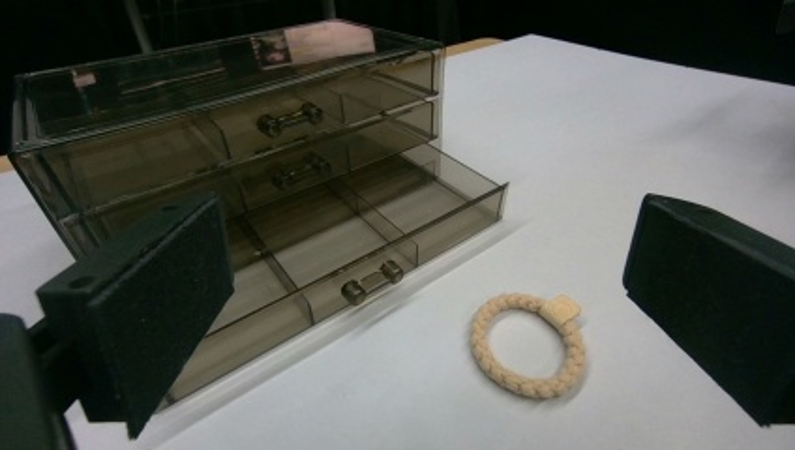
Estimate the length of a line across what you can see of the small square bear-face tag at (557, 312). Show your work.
Actual size: about 1.7 cm
Endpoints: (548, 322), (570, 300)
Apparent size = sqrt((570 - 548)^2 + (322 - 300)^2) = 31 px
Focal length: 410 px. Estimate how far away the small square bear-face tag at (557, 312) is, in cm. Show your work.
Distance = focal length * actual size / apparent size = 410 * 1.7 / 31 = 22.5 cm
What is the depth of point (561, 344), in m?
0.205
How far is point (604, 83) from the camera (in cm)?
50.7
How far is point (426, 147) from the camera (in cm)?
30.8
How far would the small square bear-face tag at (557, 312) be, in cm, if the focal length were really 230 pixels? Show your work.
Distance = focal length * actual size / apparent size = 230 * 1.7 / 31 = 12.6 cm
